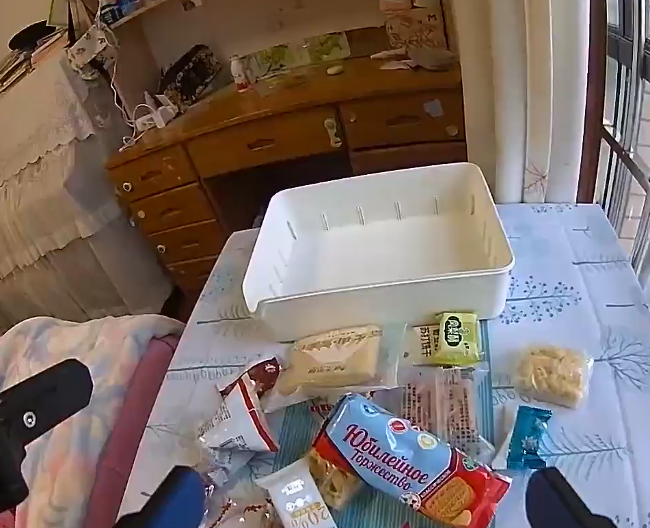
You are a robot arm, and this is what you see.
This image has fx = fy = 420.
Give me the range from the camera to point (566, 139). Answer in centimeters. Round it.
Roughly 52 centimeters from the viewpoint.
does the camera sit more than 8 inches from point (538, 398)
Yes
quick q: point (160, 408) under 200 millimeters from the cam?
No
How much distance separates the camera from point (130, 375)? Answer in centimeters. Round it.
The camera is 74 centimeters from point (130, 375).
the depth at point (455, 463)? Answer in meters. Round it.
The camera is 0.30 meters from point (455, 463).
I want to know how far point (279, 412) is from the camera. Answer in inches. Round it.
Roughly 18 inches.
